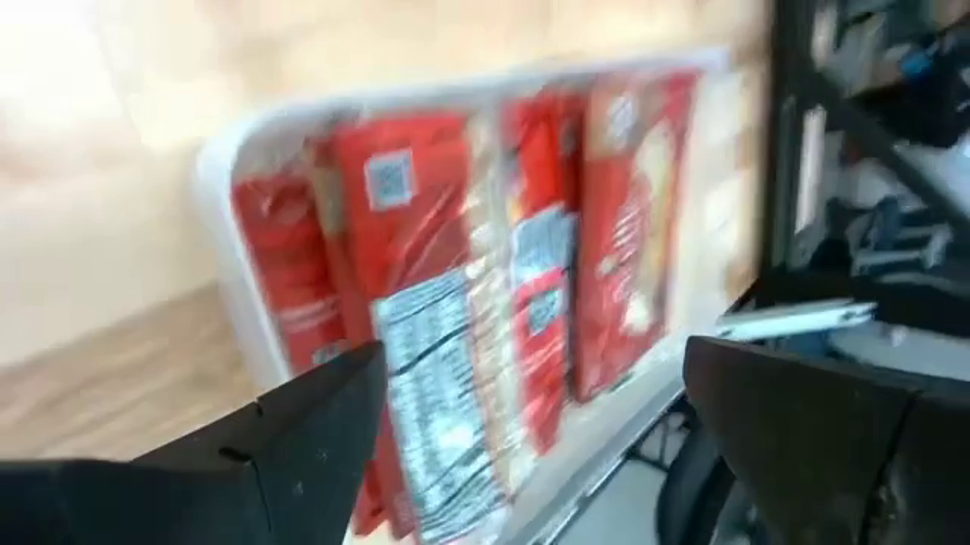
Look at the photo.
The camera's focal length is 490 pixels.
How far forward is the narrow red popcorn packet near (641, 103), measured from the fingertips along where the gripper points?
A. 98.8 cm
B. 13.2 cm
C. 25.9 cm
D. 50.6 cm
B
Is the narrow red popcorn packet near (641, 103) positioned to the left or right of the gripper in this frame?
A. right
B. left
A
What vertical offset, in the gripper frame, lies between the narrow red popcorn packet near (641, 103) and the gripper's approach axis?
A. down: 5.4 cm
B. up: 5.4 cm
B
